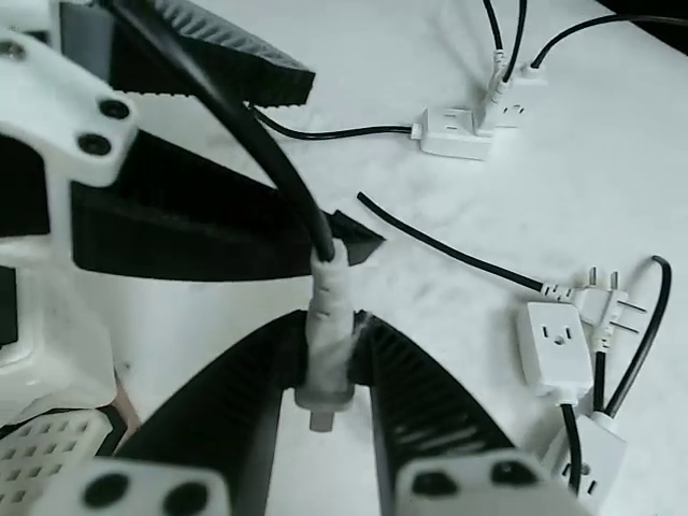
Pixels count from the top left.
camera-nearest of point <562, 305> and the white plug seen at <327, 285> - the white plug seen at <327, 285>
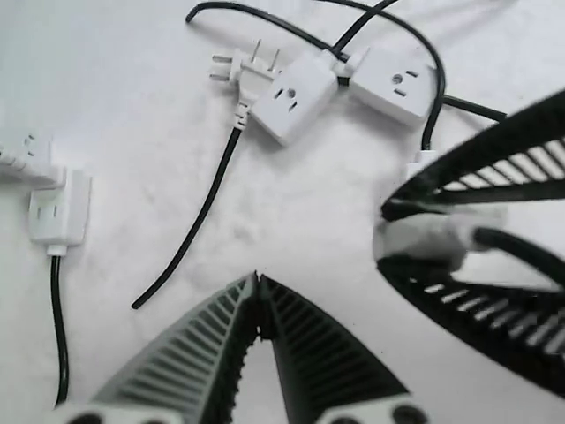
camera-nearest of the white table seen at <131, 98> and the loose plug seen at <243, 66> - the loose plug
